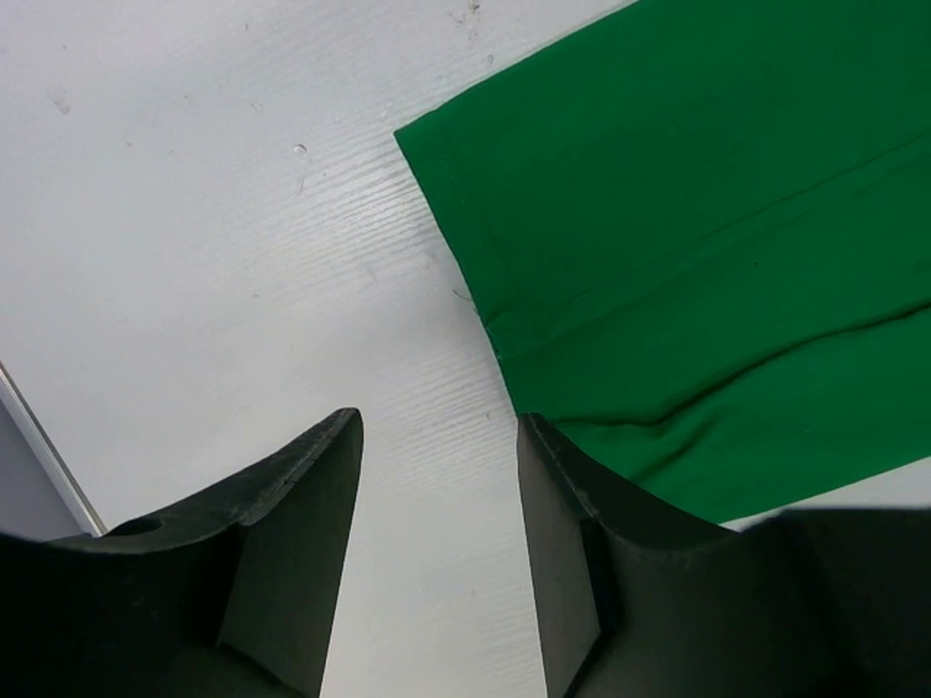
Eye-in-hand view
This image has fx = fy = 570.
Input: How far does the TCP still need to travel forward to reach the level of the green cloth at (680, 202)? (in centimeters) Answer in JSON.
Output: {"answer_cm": 13.2}
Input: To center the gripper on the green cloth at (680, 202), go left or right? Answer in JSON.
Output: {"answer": "right"}
